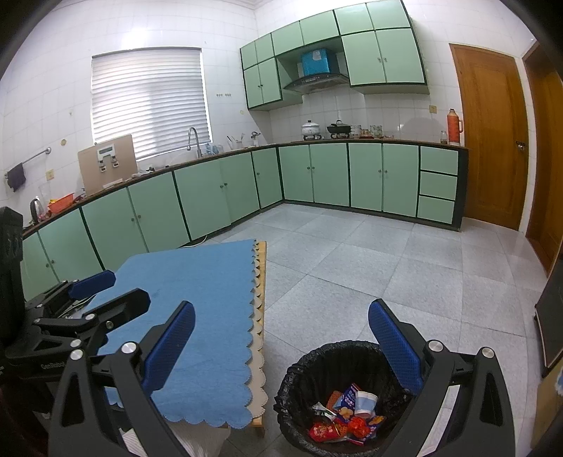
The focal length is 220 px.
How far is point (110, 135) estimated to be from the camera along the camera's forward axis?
1.440 meters

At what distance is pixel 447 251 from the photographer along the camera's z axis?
1.303 meters

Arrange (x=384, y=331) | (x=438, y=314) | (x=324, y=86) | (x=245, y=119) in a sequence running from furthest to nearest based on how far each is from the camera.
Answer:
(x=245, y=119)
(x=324, y=86)
(x=438, y=314)
(x=384, y=331)

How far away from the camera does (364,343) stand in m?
0.518

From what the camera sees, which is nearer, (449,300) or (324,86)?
(449,300)

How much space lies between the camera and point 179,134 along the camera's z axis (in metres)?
2.036

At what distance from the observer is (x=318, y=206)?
2508mm

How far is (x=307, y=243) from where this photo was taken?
1.731 metres

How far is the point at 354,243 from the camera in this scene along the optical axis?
5.340 ft

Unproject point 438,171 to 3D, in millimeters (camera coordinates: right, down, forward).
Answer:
(1371, -598, 1457)

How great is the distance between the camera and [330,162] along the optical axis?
2.154m

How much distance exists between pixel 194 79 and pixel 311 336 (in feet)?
9.411

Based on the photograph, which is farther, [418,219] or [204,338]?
[418,219]

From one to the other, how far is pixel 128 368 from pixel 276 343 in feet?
3.081

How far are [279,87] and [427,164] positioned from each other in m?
1.919

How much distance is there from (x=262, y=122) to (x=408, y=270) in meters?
2.817

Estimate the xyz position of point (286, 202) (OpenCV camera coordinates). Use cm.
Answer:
(6.5, -48.4, 279.9)

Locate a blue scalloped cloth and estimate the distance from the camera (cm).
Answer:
[197, 299], 45.9 cm

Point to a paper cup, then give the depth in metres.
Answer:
(365,403), 0.436 metres
